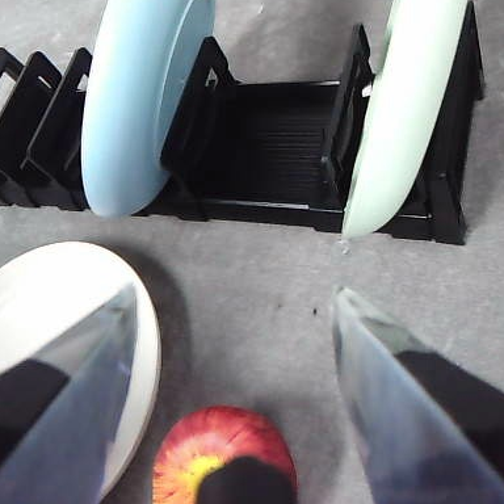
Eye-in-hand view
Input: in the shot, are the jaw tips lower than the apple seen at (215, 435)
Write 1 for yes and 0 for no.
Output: 0
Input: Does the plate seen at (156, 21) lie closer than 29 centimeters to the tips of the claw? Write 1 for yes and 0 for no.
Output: 1
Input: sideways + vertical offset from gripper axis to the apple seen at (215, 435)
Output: left 1.0 centimeters; down 14.4 centimeters
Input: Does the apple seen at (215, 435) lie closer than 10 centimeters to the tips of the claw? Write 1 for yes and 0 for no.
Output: 0
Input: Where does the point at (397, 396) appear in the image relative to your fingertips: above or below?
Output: below
